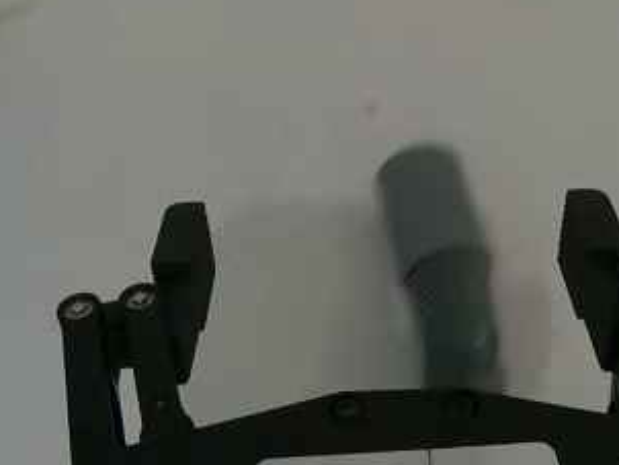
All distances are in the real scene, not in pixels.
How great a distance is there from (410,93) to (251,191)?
65mm

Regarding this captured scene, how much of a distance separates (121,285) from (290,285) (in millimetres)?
49

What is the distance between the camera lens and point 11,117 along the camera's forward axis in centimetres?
28.1

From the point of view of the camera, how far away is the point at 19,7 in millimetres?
309

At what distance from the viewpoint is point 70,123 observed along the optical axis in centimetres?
27.7

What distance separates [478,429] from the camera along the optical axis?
0.12m

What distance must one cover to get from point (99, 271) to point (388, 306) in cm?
8.6

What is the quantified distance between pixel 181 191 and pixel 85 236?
32mm

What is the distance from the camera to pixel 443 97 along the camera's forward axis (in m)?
0.27

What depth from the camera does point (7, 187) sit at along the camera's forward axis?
0.872 ft

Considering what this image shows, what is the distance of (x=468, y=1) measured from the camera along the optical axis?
0.971ft

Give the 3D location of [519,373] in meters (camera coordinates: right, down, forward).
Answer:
(0.057, 0.038, 0.220)

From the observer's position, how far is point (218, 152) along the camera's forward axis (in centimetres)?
26.6

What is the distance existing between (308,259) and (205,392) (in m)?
0.05

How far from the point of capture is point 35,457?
0.715 ft

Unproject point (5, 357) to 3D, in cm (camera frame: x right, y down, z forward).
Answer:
(-8.5, 3.4, 23.5)

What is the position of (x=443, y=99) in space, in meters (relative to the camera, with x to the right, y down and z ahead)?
(0.046, -0.046, 0.270)

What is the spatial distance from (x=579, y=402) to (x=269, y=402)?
0.269 feet
